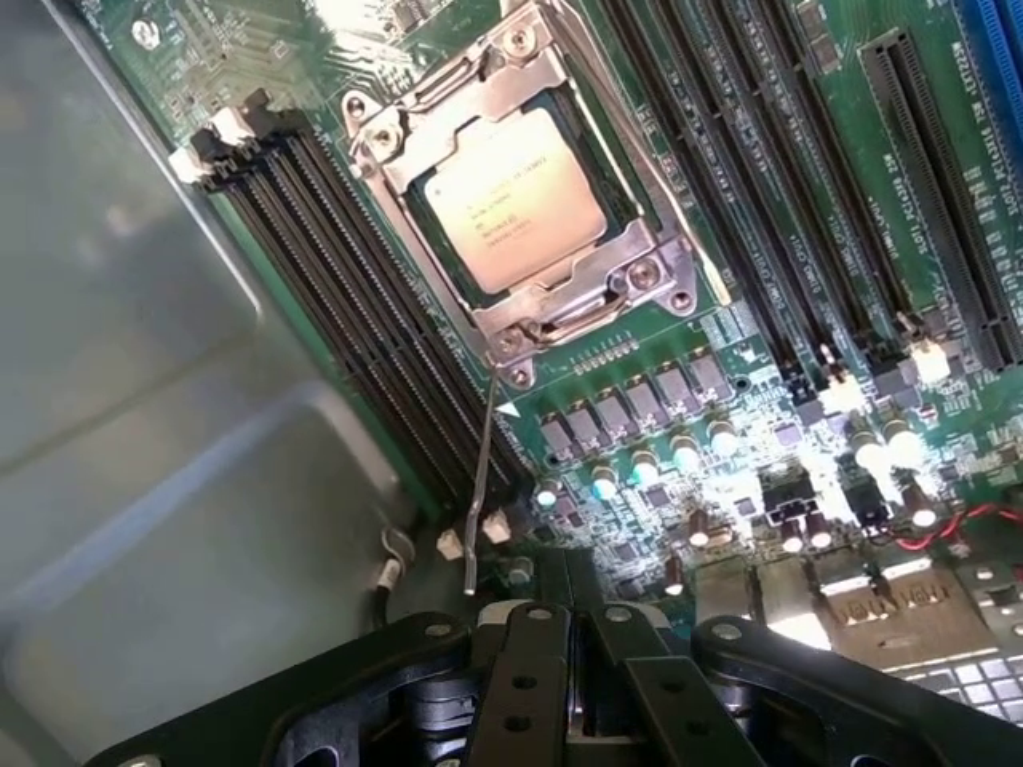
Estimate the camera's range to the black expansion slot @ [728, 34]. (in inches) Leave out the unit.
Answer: 5.9
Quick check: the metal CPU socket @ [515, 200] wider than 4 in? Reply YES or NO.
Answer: NO
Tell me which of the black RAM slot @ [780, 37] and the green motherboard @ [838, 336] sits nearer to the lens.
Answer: black RAM slot
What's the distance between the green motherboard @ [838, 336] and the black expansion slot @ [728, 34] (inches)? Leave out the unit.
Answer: 3.3
